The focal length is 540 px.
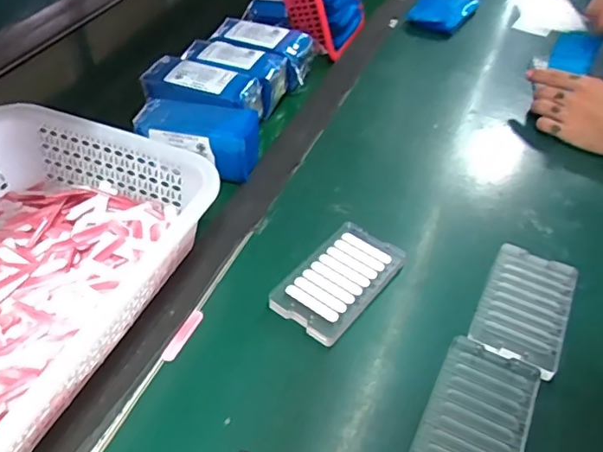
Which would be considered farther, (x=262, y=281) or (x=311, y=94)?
(x=311, y=94)

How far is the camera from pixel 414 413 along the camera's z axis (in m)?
0.399

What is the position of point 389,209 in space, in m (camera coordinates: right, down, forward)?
(0.090, -0.017, 0.552)

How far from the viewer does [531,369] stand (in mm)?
416

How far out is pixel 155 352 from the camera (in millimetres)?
419

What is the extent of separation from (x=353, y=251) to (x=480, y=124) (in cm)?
29.8

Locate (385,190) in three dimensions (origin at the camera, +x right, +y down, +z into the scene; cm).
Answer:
(8.9, -3.8, 57.7)

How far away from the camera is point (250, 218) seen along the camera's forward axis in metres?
0.537

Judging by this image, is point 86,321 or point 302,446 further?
point 86,321

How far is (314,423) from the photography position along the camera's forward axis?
383mm

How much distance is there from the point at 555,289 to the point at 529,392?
0.116 meters

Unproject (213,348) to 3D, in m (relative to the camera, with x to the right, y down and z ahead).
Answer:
(-0.071, 0.098, 0.423)

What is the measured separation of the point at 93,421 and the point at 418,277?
294 millimetres

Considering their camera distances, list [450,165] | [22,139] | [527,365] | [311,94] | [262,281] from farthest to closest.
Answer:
[311,94] > [450,165] > [22,139] > [262,281] > [527,365]

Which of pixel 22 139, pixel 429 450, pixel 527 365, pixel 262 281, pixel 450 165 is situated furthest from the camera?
pixel 450 165

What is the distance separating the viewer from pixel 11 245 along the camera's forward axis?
1.504ft

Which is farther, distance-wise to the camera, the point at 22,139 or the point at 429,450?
the point at 22,139

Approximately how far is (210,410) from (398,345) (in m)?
0.161

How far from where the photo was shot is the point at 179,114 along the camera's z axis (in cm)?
57.0

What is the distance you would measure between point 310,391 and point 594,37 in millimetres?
577

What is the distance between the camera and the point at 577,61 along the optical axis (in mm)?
717

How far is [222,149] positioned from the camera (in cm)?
54.8

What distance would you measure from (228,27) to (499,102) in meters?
0.380
